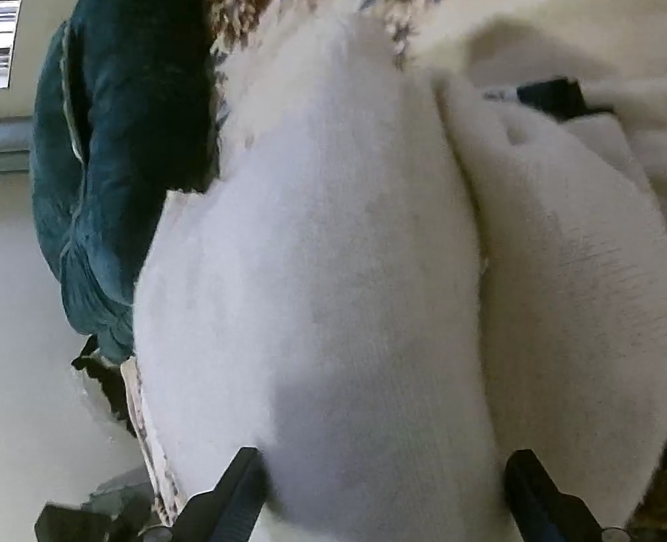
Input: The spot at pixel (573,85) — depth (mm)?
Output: approx. 159 mm
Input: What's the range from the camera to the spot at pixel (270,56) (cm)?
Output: approx. 36.5 cm
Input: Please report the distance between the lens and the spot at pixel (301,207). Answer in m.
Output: approx. 0.111 m
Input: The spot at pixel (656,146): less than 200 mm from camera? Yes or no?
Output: yes
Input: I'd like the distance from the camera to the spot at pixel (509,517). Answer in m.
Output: approx. 0.083 m
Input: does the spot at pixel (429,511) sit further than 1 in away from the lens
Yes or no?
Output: yes
